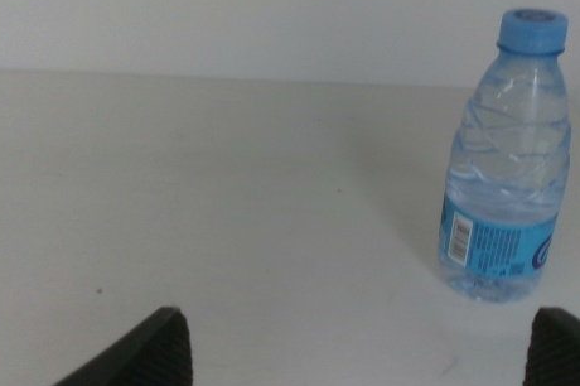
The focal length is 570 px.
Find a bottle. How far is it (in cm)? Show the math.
Location: (510, 157)
Endpoints: (484, 300), (537, 9)
Apparent span = √((537 - 484)² + (300 - 9)²) = 296 px
True span ≈ 16.6 cm
Distance from the camera = focal length · true span / apparent span = 570 · 16.6 / 296 = 32.0 cm
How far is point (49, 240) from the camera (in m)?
0.391
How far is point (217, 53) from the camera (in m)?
0.625
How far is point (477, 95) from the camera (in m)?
0.304
